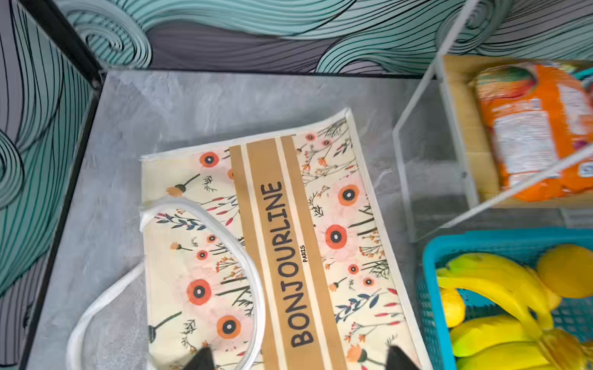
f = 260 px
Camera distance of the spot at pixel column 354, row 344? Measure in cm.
29.9cm.

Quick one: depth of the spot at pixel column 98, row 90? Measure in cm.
56.4cm.

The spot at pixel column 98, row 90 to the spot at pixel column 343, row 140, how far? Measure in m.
0.524m.

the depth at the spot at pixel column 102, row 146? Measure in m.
0.462m.

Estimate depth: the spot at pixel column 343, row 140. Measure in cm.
40.5cm.

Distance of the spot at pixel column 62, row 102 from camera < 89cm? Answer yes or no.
Yes.

